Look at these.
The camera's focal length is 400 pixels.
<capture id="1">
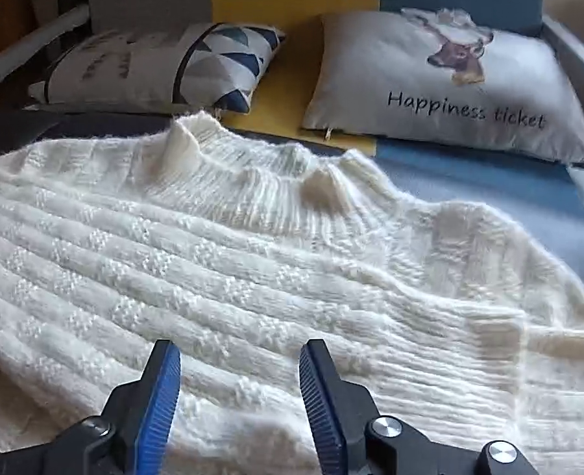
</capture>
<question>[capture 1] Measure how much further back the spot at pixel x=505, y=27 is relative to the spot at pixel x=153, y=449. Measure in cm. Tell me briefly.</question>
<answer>That's about 60 cm.</answer>
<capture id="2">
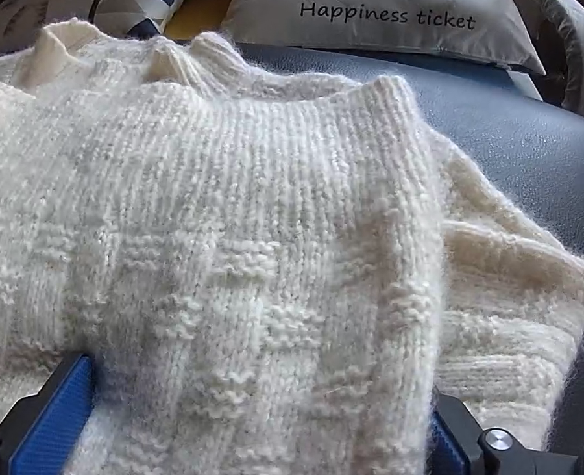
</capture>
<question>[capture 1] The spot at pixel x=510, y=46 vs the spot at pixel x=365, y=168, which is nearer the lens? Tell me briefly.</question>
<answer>The spot at pixel x=365, y=168 is closest.</answer>
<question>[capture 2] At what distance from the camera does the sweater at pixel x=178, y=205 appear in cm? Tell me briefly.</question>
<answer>Its depth is about 11 cm.</answer>
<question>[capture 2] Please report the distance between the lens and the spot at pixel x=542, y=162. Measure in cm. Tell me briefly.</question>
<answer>Around 18 cm.</answer>
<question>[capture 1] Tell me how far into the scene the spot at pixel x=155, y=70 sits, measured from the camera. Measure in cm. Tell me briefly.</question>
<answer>It's 63 cm away.</answer>
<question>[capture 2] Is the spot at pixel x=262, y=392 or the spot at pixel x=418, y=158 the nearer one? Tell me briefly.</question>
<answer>The nearer one is the spot at pixel x=262, y=392.</answer>
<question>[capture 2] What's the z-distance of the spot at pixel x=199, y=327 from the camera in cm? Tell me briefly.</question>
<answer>About 9 cm from the camera.</answer>
